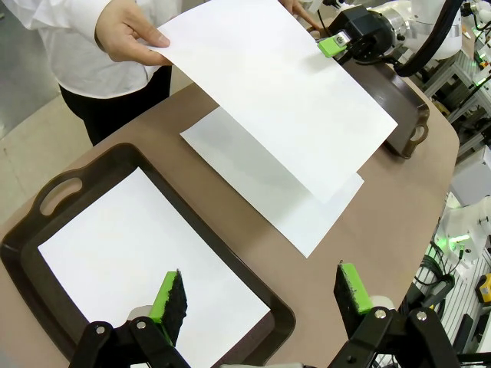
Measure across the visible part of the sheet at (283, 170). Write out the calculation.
Actual size ≈ 29.8 cm
Edge pixels: (219, 108), (336, 220)
Apparent size = √((336 − 219)² + (220 − 108)²) = 162 px
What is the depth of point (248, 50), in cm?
32.1
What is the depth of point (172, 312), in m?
0.112
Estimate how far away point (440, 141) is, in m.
0.675
